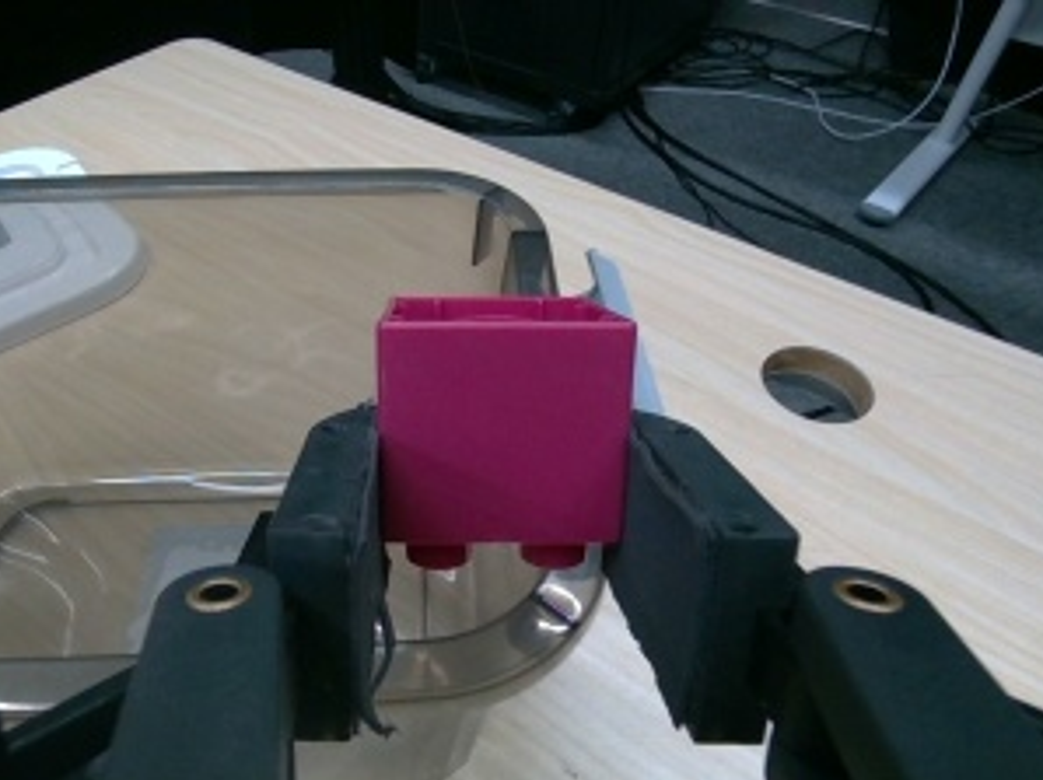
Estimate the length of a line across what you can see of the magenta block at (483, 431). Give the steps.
True span ≈ 3.0 cm
Edges: (379, 431), (624, 431)
Apparent span = 624 - 379 = 245 px
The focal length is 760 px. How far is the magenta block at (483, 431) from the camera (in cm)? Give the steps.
Depth = focal length × true span / apparent span = 760 × 3.0 / 245 = 9.3 cm
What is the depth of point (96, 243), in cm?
24.4
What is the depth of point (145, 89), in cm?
55.8
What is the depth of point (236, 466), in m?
0.314
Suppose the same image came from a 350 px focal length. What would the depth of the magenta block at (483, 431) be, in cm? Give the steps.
Depth = focal length × true span / apparent span = 350 × 3.0 / 245 = 4.3 cm
